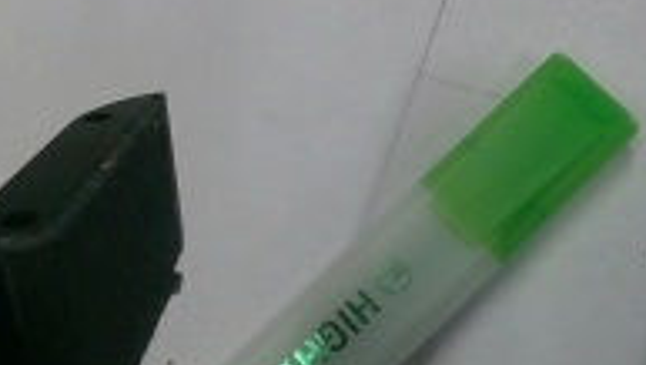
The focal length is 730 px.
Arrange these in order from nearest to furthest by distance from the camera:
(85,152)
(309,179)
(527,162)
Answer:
(85,152), (527,162), (309,179)

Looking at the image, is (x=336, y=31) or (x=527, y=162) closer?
(x=527, y=162)

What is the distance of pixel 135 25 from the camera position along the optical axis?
7.30 inches

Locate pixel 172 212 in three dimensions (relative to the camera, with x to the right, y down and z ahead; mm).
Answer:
(-22, 5, 110)

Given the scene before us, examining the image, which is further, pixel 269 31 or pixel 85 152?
pixel 269 31

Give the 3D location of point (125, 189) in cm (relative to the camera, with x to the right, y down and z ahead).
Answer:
(-2.5, 0.1, 9.4)

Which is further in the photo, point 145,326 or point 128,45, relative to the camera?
point 128,45

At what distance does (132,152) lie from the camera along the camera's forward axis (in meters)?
0.096

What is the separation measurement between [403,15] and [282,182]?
0.158 ft

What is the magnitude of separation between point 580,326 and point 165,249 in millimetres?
88

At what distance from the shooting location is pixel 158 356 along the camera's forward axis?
0.538 ft

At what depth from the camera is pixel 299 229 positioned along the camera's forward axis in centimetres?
16.4

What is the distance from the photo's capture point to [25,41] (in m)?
0.191

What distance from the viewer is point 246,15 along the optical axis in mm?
180

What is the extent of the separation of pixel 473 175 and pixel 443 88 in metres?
0.028

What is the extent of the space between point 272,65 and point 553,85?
66 mm

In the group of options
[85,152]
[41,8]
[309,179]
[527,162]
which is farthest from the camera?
[41,8]

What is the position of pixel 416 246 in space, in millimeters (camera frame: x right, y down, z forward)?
(19, 13, 144)

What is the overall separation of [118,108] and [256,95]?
0.071 meters

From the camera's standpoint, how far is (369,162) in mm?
164

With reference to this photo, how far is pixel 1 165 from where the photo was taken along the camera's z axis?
0.604ft

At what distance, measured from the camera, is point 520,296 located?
0.150 m

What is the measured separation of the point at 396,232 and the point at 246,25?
0.067 meters
